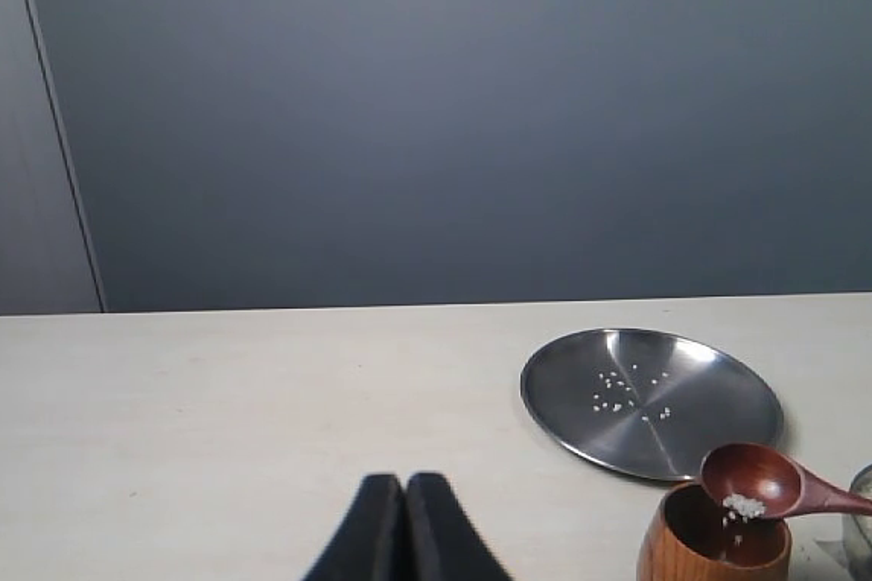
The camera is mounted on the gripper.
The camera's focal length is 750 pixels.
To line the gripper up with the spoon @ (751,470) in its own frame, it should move 20 cm right and 15 cm down.
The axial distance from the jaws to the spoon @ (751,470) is 27 cm.
